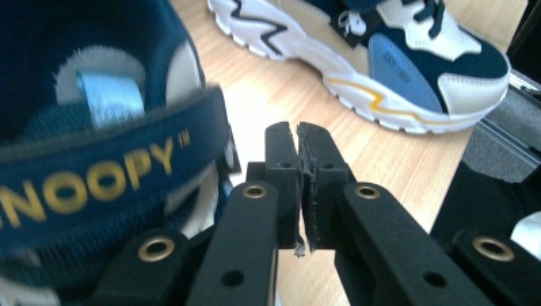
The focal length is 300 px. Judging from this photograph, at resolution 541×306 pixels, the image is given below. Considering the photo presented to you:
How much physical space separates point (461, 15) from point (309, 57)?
22.1 centimetres

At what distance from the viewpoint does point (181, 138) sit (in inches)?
2.97

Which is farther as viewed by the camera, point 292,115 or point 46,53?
point 292,115

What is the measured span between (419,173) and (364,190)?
0.141 m

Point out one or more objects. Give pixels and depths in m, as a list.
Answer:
- navy strap (90, 178): 0.062 m

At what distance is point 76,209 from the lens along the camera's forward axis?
2.45 inches

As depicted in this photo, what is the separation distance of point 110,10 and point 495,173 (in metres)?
1.246

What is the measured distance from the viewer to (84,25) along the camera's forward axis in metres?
0.108

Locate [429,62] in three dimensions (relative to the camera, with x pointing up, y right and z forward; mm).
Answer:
(55, 97, 178)

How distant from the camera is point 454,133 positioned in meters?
0.222

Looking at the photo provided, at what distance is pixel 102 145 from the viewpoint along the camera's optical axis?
6.1 cm

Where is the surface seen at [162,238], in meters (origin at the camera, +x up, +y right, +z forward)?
(-0.018, -0.023, 0.063)

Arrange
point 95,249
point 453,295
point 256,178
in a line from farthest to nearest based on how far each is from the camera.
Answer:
1. point 256,178
2. point 95,249
3. point 453,295

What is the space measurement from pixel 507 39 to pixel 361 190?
34.5cm

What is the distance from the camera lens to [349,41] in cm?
17.6

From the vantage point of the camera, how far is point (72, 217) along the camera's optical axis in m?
0.062

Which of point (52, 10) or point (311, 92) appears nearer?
point (52, 10)

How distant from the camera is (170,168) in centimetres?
7.4
